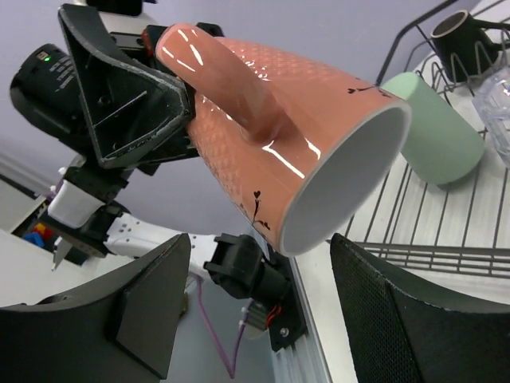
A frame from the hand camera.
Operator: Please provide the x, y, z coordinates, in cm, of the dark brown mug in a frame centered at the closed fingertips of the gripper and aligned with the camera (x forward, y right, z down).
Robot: 26.8, 27.3, -23.4
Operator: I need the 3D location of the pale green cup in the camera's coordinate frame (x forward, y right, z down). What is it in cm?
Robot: 34.6, 19.3, -7.2
